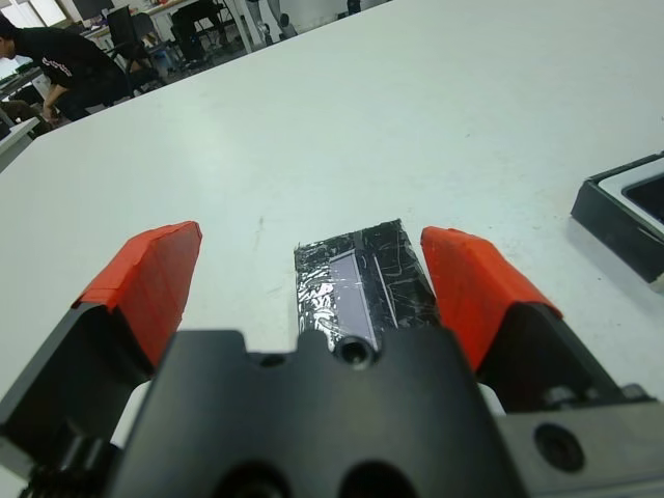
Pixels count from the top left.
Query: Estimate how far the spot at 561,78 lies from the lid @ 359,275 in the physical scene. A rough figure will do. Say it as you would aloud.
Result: twenty-five centimetres
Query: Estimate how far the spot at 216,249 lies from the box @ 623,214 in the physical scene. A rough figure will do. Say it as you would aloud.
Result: twenty-one centimetres
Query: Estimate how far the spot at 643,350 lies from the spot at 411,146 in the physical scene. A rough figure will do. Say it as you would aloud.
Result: eighteen centimetres
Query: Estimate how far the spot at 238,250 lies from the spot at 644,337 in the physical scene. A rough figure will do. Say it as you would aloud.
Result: twenty centimetres
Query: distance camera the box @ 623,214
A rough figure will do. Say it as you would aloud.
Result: twelve centimetres
